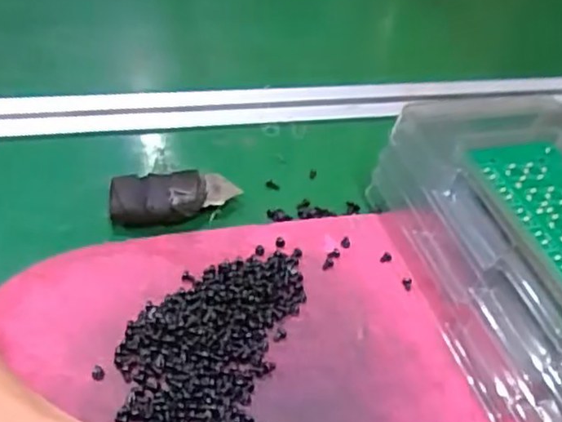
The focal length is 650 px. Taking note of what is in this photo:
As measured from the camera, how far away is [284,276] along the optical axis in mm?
335

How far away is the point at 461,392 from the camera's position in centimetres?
31.0

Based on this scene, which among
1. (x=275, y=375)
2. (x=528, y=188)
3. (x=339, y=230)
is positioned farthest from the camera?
(x=339, y=230)

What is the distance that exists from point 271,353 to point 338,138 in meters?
0.178

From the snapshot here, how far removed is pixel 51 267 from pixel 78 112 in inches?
5.42

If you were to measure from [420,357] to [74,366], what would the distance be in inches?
6.32

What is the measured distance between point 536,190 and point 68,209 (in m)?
0.253

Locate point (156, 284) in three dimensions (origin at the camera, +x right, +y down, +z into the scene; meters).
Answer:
(-0.062, 0.036, 0.328)

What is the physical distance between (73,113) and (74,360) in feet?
0.637

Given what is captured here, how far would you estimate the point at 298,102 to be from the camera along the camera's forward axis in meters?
0.475

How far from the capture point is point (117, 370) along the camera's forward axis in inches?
11.50

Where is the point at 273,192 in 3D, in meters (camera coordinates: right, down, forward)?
(-0.005, -0.012, 0.400)

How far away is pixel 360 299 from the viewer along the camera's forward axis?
0.338 meters

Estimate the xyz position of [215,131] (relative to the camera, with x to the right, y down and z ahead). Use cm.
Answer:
(-4.4, -5.4, 43.4)

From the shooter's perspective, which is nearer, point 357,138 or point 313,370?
point 313,370

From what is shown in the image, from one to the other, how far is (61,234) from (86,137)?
0.085 meters

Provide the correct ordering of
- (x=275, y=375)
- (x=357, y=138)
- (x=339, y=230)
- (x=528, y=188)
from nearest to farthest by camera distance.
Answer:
(x=275, y=375), (x=528, y=188), (x=339, y=230), (x=357, y=138)

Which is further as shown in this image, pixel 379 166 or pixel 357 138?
pixel 357 138

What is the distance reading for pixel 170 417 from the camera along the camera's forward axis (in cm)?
27.7

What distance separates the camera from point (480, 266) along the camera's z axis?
0.304 metres

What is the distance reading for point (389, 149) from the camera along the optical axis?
1.278 feet

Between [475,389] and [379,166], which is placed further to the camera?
[379,166]

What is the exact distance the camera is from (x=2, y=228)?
13.88 inches
